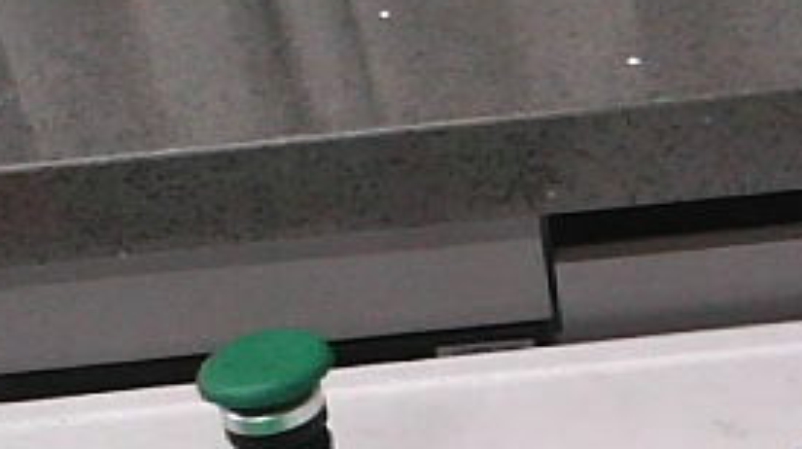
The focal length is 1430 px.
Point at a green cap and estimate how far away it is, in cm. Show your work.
Position in the image: (261, 371)
Edges: (199, 371), (325, 371)
Span in the image = 325 − 199 = 126 px
Real span ≈ 3.6 cm
Depth = focal length × real span / span in the image = 1430 × 3.6 / 126 = 40.9 cm
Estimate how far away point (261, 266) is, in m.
0.550
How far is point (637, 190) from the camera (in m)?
0.526
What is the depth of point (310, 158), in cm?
52.0
